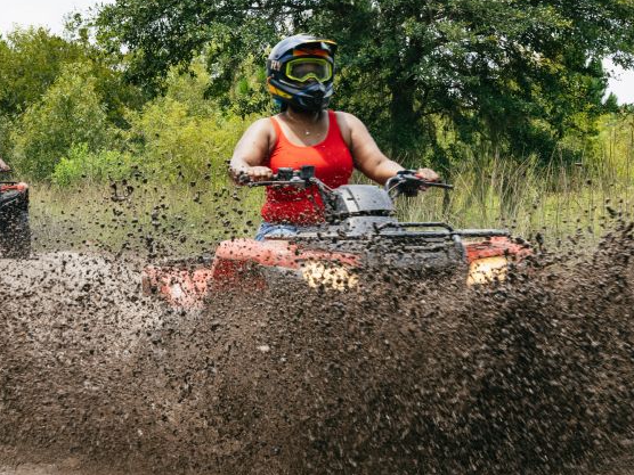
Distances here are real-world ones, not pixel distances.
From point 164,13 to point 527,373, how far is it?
17650 millimetres

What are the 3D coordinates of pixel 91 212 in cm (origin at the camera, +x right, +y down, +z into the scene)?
(-397, -44, 1957)

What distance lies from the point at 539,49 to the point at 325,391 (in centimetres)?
1703

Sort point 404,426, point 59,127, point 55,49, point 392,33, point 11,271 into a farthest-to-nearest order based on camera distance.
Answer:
point 55,49 > point 59,127 > point 392,33 > point 11,271 > point 404,426

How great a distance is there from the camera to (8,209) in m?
14.8

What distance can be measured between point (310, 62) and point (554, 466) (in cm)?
281

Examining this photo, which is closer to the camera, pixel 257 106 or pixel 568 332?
pixel 568 332

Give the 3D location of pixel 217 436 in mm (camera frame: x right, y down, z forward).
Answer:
(-497, 995, 5568)

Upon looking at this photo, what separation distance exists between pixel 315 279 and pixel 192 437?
1.04 m

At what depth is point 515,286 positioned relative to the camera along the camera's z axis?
5.50 m

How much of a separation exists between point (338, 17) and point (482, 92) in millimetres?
2946

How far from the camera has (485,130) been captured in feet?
70.6

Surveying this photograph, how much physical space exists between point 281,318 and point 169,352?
76cm

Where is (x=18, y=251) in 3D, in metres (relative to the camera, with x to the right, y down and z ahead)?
(-4.03, 0.18, 14.97)

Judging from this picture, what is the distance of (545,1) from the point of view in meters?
21.1

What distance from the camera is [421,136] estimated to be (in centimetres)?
2177

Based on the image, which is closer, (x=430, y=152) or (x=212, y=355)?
(x=212, y=355)

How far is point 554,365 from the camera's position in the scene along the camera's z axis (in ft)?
17.9

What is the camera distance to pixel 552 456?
549cm

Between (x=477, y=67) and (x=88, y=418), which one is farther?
(x=477, y=67)

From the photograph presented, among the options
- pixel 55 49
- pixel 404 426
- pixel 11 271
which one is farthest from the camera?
pixel 55 49

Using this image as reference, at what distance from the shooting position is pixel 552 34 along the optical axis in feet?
68.1

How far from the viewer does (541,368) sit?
17.9 ft
